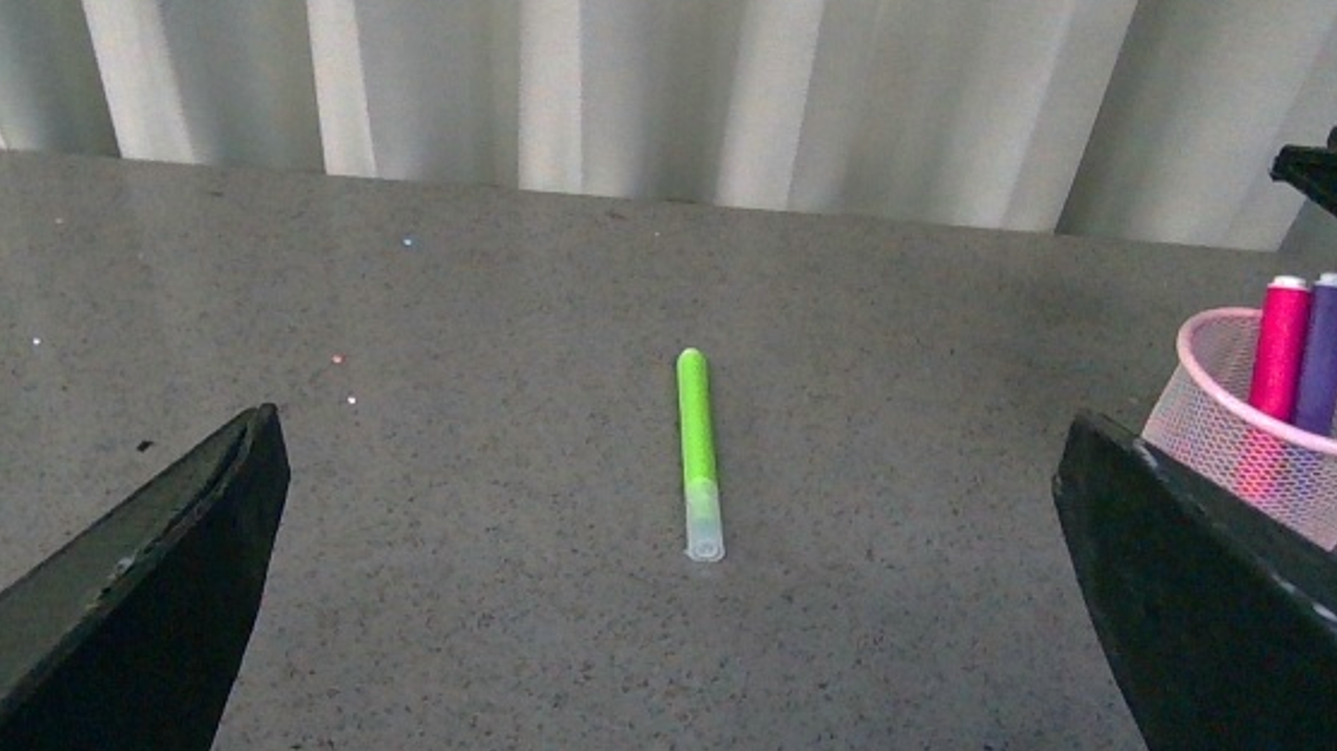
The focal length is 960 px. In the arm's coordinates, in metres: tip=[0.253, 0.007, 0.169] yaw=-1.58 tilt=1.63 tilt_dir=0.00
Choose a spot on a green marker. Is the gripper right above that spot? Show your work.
Green marker: pixel (702, 490)
Going straight down, the gripper lands: below the image
Gap right in the image: about 0.055 m
Gap up in the image: about 0.261 m
Image right, in the arm's axes = (cos(yaw), sin(yaw)) = (cos(-1.58), sin(-1.58)) = (-0.009, -1.000)
Image up, in the arm's axes = (-sin(yaw), cos(yaw)) = (1.000, -0.009)
Move = gap right * image right + gap up * image up = 0.055 * (-0.009, -1.000) + 0.261 * (1.000, -0.009) = (0.261, -0.057) m
Target = tip + move = (0.253, 0.007) + (0.261, -0.057) = (0.514, -0.050) m
Length of the move = sqrt(0.261^2 + (-0.057)^2) = 0.267 m
Lined up (within 0.02 m)? 0.267 >= 0.02, so no
